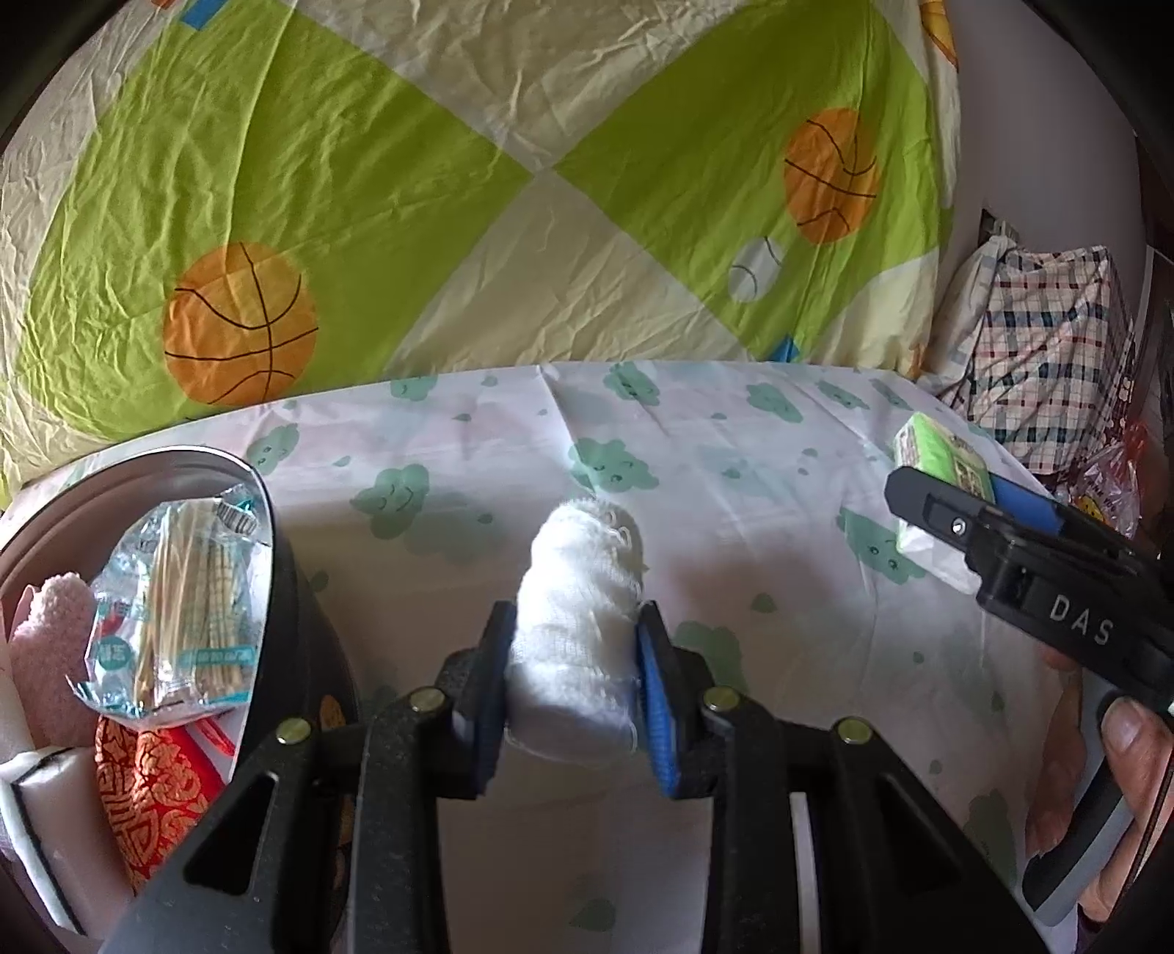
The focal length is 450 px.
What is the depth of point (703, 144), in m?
0.278
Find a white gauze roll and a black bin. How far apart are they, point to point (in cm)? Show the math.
White gauze roll: at (580, 624), depth ≈ 10.1 cm
Black bin: at (294, 588), depth ≈ 11.7 cm
Difference across the image ≈ 8.8 cm
Depth difference = 11.7 − 10.1 = 1.6 cm
Total distance = √(difference across the image² + depth difference²) = √(8.8² + 1.6²) = 8.9 cm
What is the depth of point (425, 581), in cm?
19.1
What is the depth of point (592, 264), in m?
0.339
